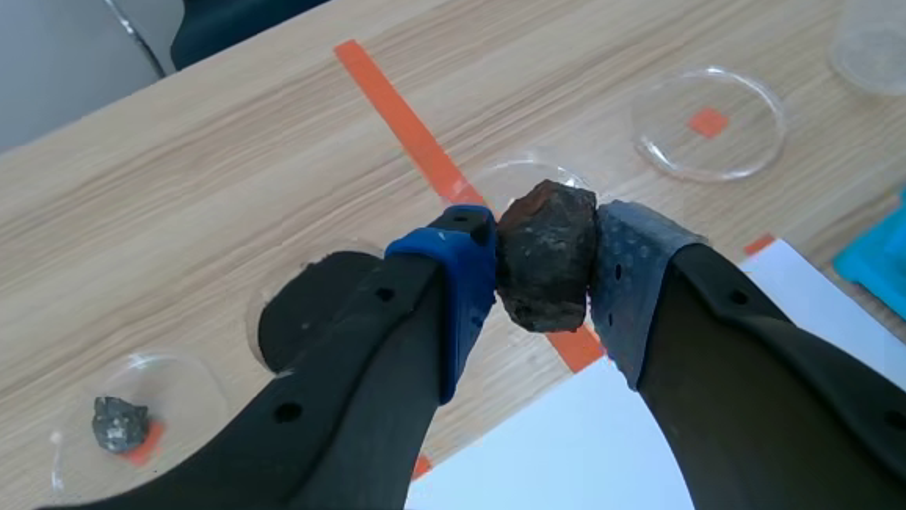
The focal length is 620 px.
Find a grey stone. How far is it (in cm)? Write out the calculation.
Pixel: (124, 422)
Opposite edges: (116, 454), (124, 400)
Apparent span = sqrt((124 - 116)^2 + (454 - 400)^2) = 55 px
Actual span ≈ 2.7 cm
Distance from the camera = focal length * actual span / apparent span = 620 * 2.7 / 55 = 30.4 cm
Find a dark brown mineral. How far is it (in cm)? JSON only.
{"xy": [549, 256], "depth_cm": 13.5}
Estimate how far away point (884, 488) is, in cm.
6.5
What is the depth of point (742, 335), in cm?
8.9
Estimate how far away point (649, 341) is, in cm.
11.8
